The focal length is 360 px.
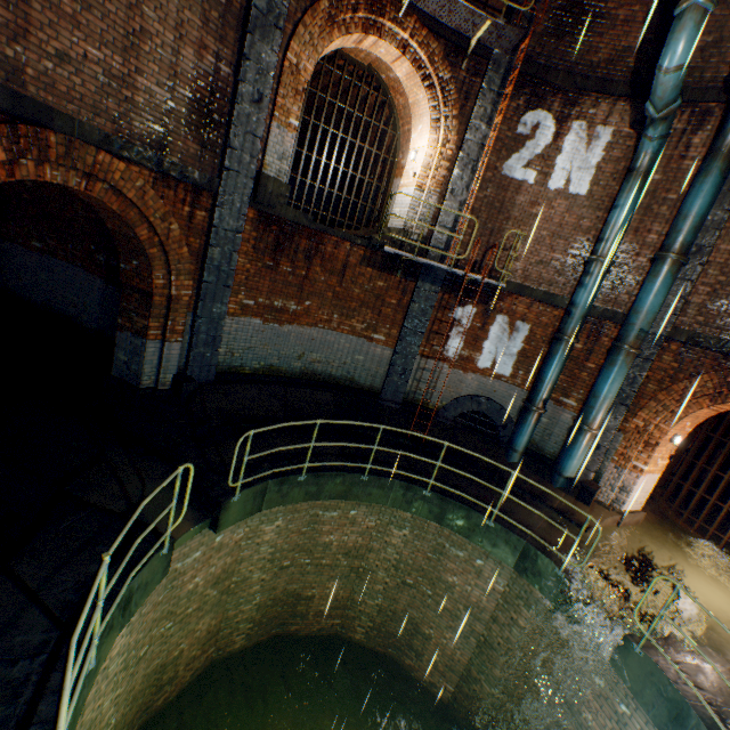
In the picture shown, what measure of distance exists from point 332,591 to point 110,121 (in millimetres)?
10551

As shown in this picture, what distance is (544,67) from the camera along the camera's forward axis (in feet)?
29.1

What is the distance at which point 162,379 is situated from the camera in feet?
26.2

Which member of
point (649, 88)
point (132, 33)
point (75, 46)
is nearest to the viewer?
point (75, 46)

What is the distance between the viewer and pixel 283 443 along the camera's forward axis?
815 centimetres

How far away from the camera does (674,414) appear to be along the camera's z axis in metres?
8.40

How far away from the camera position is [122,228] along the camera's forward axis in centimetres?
671

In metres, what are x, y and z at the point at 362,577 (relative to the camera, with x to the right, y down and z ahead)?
(-0.07, 5.34, 9.16)

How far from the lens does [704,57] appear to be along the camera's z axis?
799 centimetres

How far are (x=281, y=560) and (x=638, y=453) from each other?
888 cm

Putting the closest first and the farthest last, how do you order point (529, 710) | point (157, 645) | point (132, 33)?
point (132, 33) → point (157, 645) → point (529, 710)

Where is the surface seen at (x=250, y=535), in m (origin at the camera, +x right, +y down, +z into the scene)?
(-2.34, 3.48, 7.45)

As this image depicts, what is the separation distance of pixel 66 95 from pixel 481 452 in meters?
11.1

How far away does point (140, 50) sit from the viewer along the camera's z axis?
5.64m

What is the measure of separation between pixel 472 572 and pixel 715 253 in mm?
8855

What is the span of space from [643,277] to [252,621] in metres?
12.4

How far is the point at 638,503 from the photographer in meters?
9.31

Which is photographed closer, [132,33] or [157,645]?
[132,33]

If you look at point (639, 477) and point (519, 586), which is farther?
point (639, 477)

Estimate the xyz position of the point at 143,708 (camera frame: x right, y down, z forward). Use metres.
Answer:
(-4.11, 6.37, 6.76)

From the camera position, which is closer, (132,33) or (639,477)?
(132,33)

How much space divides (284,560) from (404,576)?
2.97 metres

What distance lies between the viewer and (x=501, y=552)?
7.63 m
